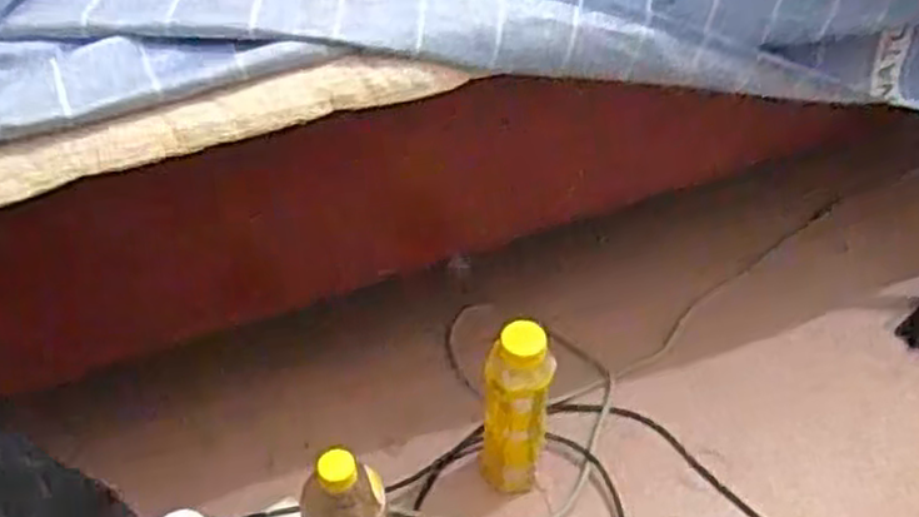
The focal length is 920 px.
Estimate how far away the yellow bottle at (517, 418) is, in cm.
88.1
